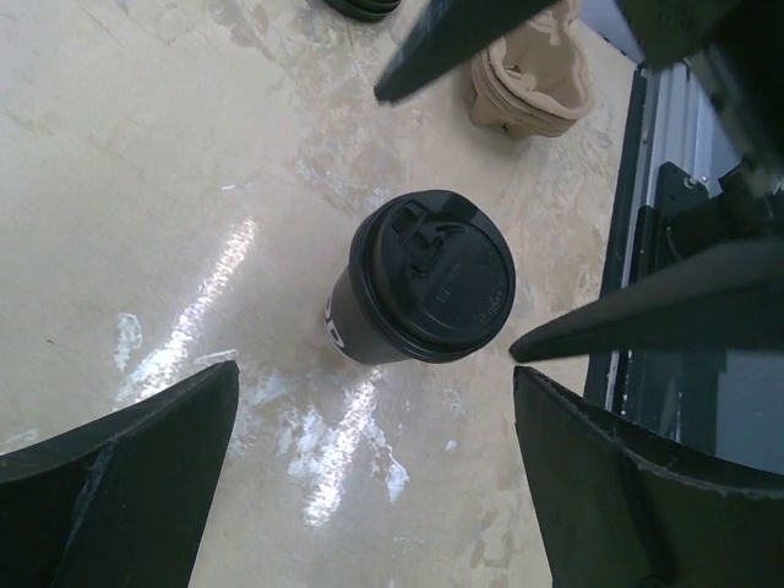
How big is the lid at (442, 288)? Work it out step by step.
Real size: about 7.9 cm
Edge pixels: (442, 191), (442, 344)
Size in the image = 344 - 191 = 153 px
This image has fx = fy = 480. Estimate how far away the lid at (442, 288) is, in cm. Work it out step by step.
Depth = focal length * real size / size in the image = 480 * 7.9 / 153 = 24.8 cm
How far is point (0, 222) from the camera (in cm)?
26.4
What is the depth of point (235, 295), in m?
0.31
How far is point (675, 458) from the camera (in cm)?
7.8
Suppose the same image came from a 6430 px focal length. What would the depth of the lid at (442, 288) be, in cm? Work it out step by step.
Depth = focal length * real size / size in the image = 6430 * 7.9 / 153 = 332.0 cm
